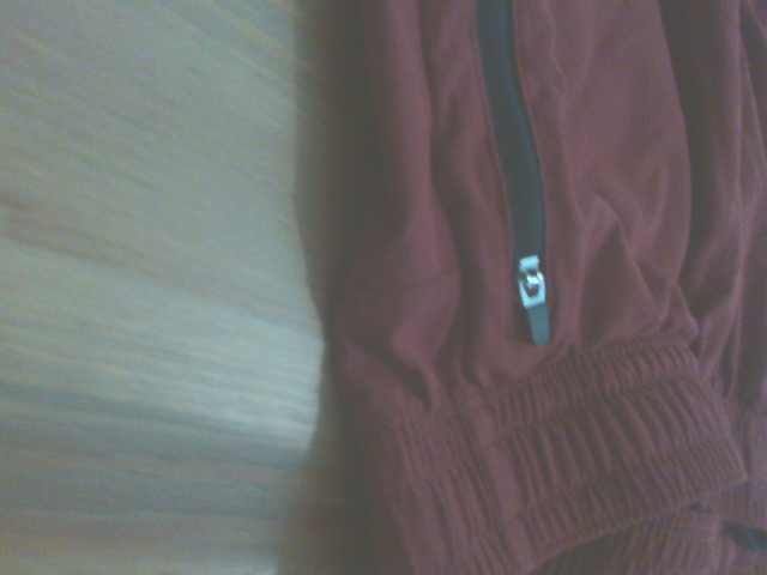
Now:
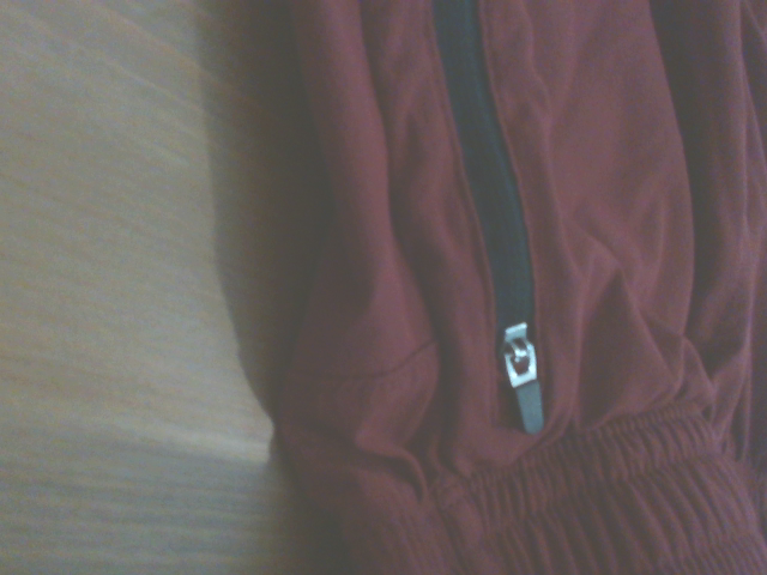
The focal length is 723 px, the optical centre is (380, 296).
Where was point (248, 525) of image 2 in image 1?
[308, 402]
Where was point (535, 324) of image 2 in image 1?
[545, 259]
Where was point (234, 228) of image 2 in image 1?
[308, 172]
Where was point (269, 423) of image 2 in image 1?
[325, 325]
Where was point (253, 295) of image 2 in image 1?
[319, 225]
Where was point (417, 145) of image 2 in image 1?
[453, 112]
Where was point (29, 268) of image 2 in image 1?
[165, 193]
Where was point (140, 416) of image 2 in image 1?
[236, 309]
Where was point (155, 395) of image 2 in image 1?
[246, 295]
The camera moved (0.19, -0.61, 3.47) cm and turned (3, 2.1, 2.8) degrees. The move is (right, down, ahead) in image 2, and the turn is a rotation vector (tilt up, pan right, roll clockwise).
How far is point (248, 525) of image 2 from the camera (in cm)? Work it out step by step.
Match in image 1: (308, 402)
Lens distortion: small
Without the rotation = (308, 402) rotated by (-3, -2.1, -2.8) degrees = (287, 446)
Parallax in y = 446 - 525 = -79 px
Pixels from centre = 446 - 296 = 150 px
Depth = (focal length · move down - pixels from centre · move ahead) / parallax = (723 · (-0.61) - 150 · 3.47) / (-79) = (-441.03 - 520.5) / (-79) = -961.53 / (-79) = 12.2 cm
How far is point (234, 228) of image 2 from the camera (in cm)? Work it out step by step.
Match in image 1: (308, 172)
Lens distortion: small
Without the rotation = (308, 172) rotated by (-3, -2.1, -2.8) degrees = (277, 214)
Parallax in x = 277 - 234 = 43 px
Pixels from centre = 277 - 380 = -103 px
Depth = (focal length · move right - pixels from centre · move ahead) / parallax = (723 · 0.19 - (-103) · 3.47) / 43 = (137.37 - (-357.41)) / 43 = 494.78 / 43 = 11.5 cm
